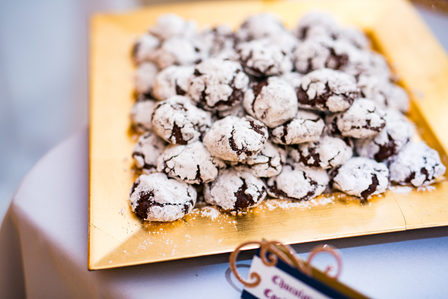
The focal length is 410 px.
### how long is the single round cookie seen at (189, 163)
I'd say 1.9 inches.

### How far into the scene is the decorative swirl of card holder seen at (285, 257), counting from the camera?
About 8.7 inches.

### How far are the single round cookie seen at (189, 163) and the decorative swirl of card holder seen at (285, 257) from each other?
~4.0 inches

